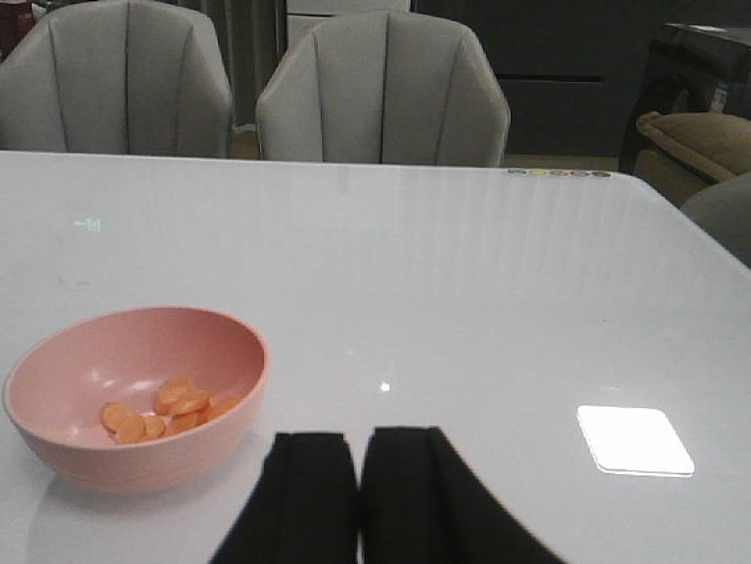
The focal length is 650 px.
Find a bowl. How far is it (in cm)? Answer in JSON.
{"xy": [119, 355], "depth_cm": 40.5}
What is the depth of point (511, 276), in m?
0.594
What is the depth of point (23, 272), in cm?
57.9
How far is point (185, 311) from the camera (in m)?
0.413
